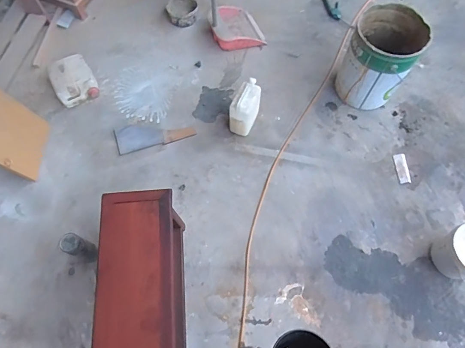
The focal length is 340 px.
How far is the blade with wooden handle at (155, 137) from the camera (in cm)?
153.3
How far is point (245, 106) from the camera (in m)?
1.425
